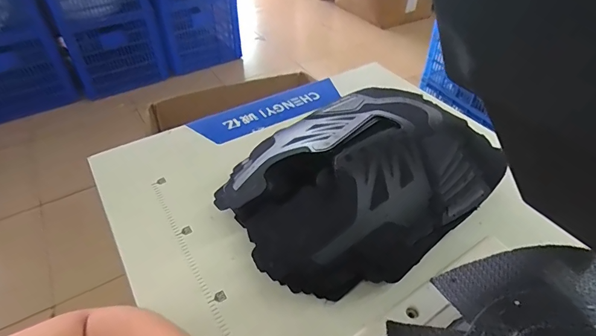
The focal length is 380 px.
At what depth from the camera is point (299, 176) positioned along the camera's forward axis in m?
0.403

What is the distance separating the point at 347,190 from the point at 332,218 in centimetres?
3.3

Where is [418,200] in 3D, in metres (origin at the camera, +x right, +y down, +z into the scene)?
(0.120, 0.033, 0.379)

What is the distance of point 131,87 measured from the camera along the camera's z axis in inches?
87.77

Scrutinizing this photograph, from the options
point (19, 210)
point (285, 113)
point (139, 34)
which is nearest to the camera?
point (285, 113)

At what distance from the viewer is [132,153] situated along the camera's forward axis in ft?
1.871

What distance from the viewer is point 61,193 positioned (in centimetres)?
152.5

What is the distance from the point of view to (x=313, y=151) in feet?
1.341

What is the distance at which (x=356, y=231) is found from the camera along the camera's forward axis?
1.194 feet

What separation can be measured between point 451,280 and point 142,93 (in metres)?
2.297

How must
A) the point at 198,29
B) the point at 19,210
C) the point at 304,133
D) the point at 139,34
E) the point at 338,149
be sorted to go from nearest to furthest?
the point at 338,149, the point at 304,133, the point at 19,210, the point at 139,34, the point at 198,29

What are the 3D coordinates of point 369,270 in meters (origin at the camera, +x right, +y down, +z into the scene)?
(0.068, 0.097, 0.362)

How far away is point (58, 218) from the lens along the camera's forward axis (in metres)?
1.527

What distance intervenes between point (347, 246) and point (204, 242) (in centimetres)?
17.5

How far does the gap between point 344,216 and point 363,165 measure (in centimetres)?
6.0

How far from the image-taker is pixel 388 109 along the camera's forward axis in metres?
0.476

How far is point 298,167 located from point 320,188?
0.036m

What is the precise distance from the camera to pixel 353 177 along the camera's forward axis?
0.387 m

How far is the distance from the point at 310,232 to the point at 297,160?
86 millimetres

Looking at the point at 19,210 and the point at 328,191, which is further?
the point at 19,210

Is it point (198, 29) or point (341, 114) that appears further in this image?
point (198, 29)

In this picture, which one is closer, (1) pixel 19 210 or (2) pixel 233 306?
(2) pixel 233 306

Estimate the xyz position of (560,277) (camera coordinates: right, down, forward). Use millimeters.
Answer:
(129, 54, 186)
